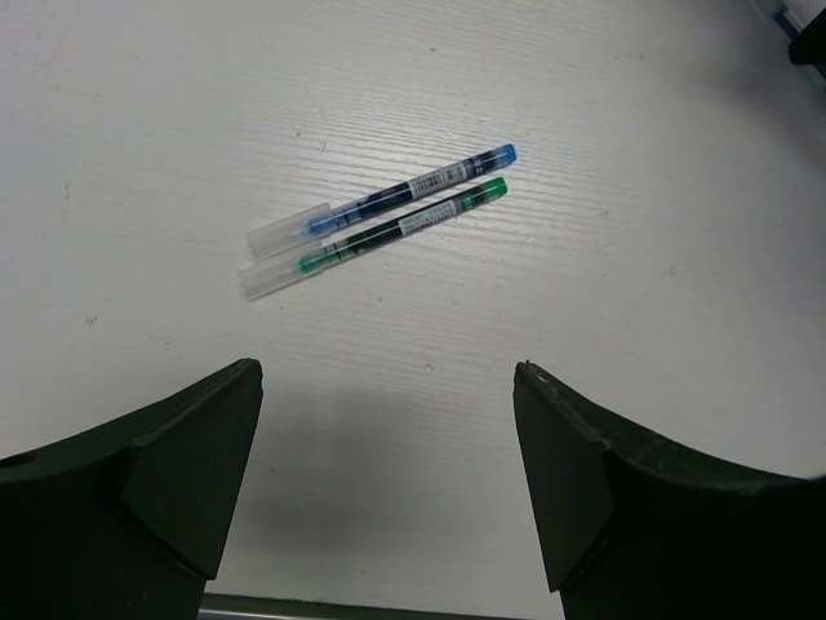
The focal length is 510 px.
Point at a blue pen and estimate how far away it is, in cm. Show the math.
Position in the image: (316, 222)
Edge pixels: (250, 248), (513, 149)
Size in pixels = sqrt((513 - 250)^2 + (248 - 149)^2) = 281 px
Real size ≈ 14.1 cm
Distance = focal length * real size / size in pixels = 510 * 14.1 / 281 = 25.6 cm
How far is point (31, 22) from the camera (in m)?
0.238
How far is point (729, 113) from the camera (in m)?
0.271
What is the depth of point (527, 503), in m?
0.275
